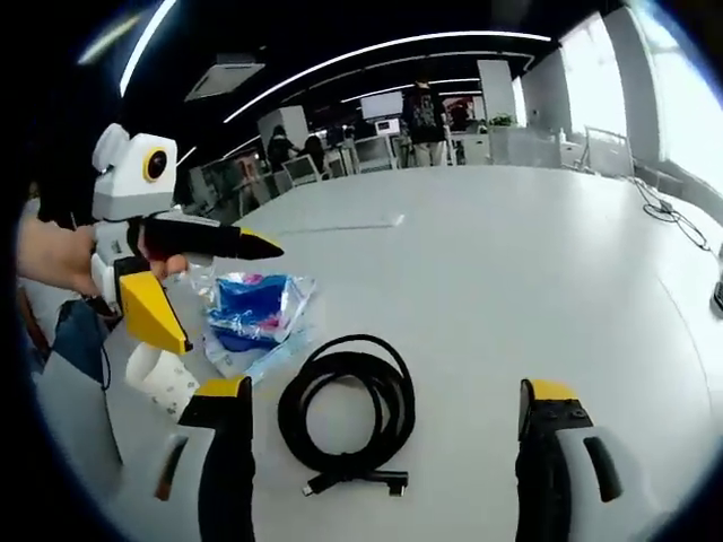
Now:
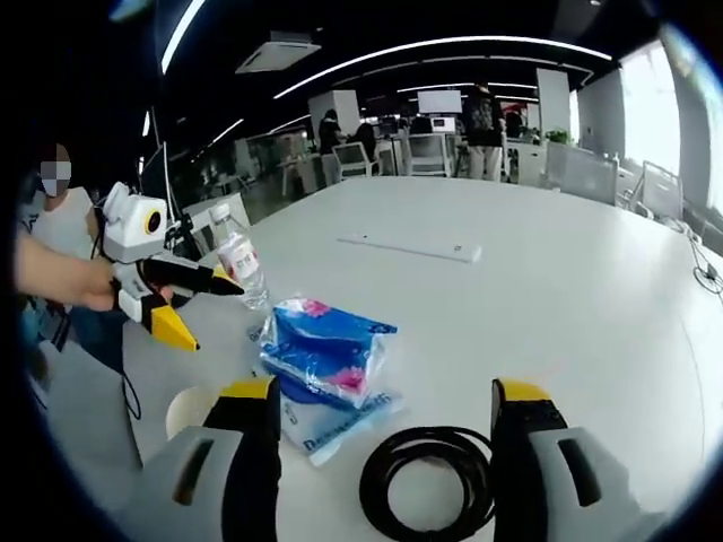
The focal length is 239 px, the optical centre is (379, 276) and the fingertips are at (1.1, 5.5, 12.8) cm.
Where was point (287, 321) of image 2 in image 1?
[228, 288]
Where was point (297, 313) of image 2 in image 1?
[237, 283]
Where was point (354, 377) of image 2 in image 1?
[277, 319]
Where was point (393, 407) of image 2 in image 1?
[309, 335]
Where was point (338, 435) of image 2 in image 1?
[260, 364]
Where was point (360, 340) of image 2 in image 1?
[279, 284]
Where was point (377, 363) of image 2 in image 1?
[297, 304]
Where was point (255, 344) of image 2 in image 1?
[206, 317]
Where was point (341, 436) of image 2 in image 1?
[262, 364]
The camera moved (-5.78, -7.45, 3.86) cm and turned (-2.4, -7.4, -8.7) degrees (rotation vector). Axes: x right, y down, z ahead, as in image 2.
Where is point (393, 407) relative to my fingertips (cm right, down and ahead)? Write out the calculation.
Match in image 1: (309, 335)
Lens distortion: too large to triangulate
Depth by eye ~ 18.1 cm
Right of the camera ~ 1.2 cm
Down from the camera ~ 11.1 cm
Offset = (right, down, depth) - fingertips = (1.2, 11.1, 18.1) - (1.1, 5.5, 12.8) = (0.1, 5.6, 5.3) cm
Would the fingertips close on that exact spot? no
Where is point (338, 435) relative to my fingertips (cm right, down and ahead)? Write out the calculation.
Match in image 1: (260, 364)
Lens distortion: too large to triangulate
Depth by eye ~ 15.5 cm
Right of the camera ~ -3.2 cm
Down from the camera ~ 12.4 cm
Offset = (right, down, depth) - fingertips = (-3.2, 12.4, 15.5) - (1.1, 5.5, 12.8) = (-4.3, 6.9, 2.7) cm
Would the fingertips close on that exact spot? no
